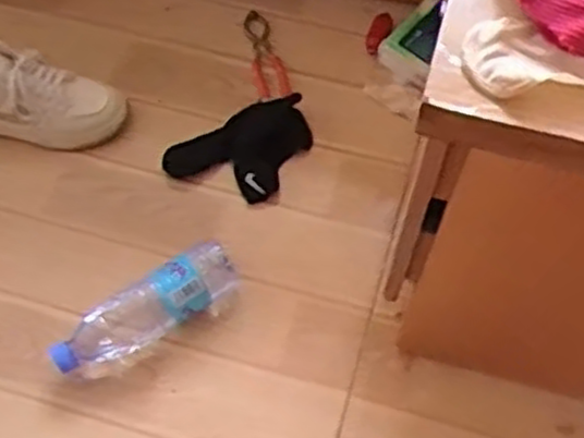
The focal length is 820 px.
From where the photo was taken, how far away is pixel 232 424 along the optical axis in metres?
0.870

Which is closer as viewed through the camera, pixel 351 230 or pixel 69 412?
pixel 69 412

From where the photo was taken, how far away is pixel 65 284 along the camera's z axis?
1030mm

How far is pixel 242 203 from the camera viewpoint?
3.348ft

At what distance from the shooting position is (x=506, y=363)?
0.892 metres

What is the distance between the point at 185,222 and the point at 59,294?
0.187m

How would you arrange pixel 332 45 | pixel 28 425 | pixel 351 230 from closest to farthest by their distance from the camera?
1. pixel 28 425
2. pixel 351 230
3. pixel 332 45

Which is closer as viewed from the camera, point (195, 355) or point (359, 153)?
point (195, 355)

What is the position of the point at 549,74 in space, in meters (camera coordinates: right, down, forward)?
(0.156, -0.087, 0.496)

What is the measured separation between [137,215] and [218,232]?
10.6 centimetres

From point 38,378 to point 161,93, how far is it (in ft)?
1.383

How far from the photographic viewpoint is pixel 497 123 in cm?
49.0

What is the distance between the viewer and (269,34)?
45.21 inches

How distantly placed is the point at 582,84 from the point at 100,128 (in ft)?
2.363

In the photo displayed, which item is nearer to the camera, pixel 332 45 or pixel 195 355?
pixel 195 355

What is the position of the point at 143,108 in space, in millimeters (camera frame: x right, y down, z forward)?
(-200, -149, 1096)

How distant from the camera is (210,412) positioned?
0.879 m

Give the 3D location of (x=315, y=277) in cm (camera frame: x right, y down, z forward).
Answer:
(2.8, 7.0, 97.9)

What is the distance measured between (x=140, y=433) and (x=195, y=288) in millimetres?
165

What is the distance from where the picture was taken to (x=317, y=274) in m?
0.981

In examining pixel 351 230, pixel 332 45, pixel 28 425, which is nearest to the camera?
pixel 28 425

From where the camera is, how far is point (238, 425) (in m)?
0.870

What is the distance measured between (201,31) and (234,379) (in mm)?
685
